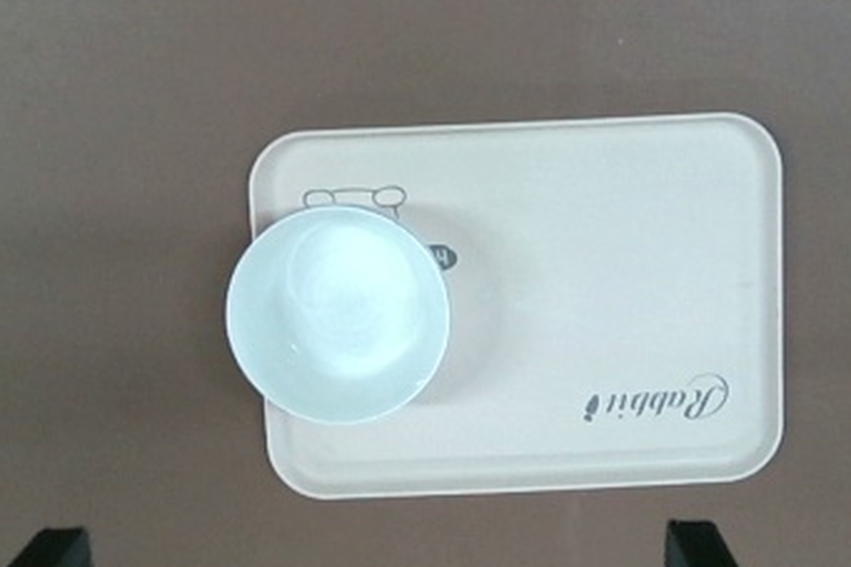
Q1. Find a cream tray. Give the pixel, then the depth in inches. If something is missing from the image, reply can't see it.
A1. x=637, y=290, 22 inches

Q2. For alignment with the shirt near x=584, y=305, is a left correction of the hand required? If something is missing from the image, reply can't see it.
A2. can't see it

